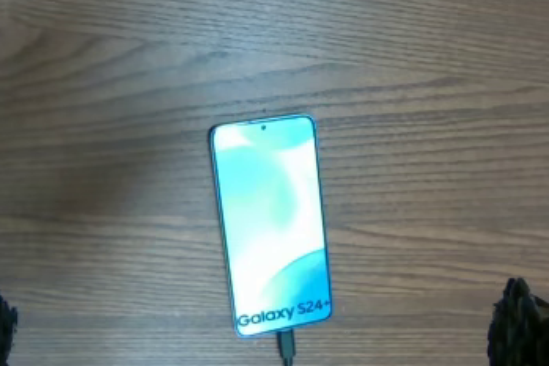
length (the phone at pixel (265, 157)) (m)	0.16
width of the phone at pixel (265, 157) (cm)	7
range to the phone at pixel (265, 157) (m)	0.36
